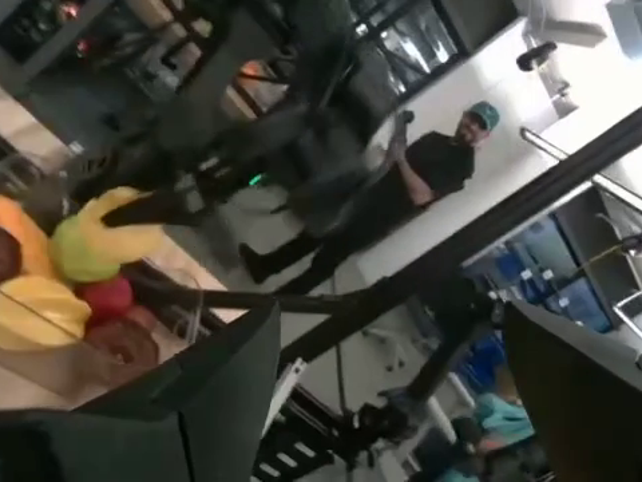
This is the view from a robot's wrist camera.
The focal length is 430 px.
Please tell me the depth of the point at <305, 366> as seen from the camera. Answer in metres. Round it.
About 0.70 metres.
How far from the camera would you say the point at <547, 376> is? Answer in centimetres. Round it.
About 8 centimetres from the camera.
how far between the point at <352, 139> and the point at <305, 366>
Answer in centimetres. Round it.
About 42 centimetres.
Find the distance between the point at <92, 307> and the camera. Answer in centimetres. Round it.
Roughly 50 centimetres from the viewpoint.
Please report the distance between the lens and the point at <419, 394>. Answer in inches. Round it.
Close to 31 inches.
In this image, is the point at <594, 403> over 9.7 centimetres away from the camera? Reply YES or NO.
NO
